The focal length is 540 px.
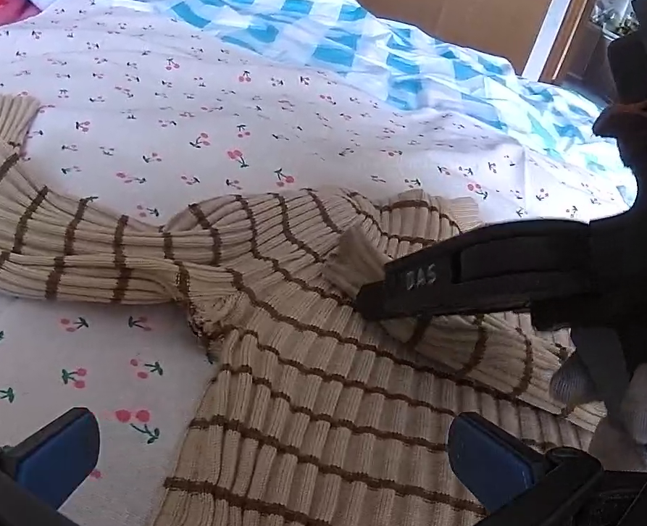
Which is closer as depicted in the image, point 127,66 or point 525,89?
point 127,66

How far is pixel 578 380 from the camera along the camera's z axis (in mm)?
160

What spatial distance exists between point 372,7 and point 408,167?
1.89 metres

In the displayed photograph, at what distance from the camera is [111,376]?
0.20m

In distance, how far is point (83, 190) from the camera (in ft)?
0.94

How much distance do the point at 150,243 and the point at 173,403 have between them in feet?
0.26

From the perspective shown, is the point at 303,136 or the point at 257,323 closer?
the point at 257,323

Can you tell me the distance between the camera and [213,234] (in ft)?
0.86

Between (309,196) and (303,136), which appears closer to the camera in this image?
(309,196)

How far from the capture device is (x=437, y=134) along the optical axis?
543 millimetres

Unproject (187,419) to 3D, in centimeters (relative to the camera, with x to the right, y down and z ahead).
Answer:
(-5.3, 6.1, 20.1)

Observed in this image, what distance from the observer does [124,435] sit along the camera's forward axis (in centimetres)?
18.3

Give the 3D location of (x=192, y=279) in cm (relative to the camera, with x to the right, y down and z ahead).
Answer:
(-5.6, 0.7, 22.6)

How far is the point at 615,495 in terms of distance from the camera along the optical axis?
81 mm

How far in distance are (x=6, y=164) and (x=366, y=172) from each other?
0.861 feet

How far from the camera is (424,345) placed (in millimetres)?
251

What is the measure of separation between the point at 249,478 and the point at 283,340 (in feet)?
0.24

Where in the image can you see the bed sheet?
(140, 104)
